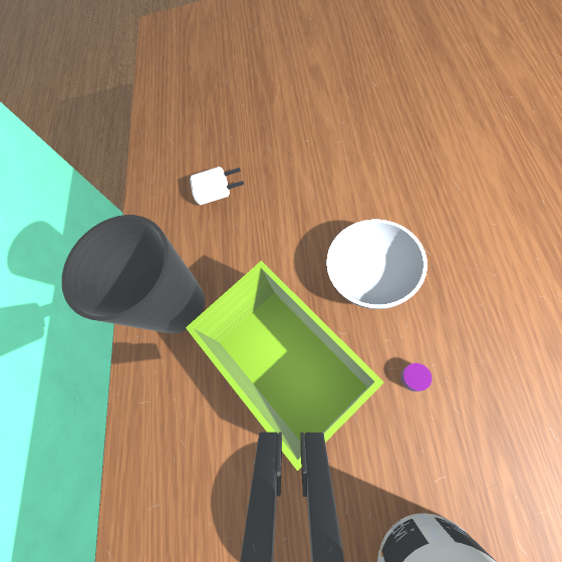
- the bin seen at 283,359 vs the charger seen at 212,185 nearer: bin
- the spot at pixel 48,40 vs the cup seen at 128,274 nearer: cup seen at 128,274
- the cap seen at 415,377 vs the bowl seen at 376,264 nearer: cap
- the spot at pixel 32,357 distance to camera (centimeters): 61.5
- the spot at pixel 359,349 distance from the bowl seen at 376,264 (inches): 3.2
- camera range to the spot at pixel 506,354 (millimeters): 266
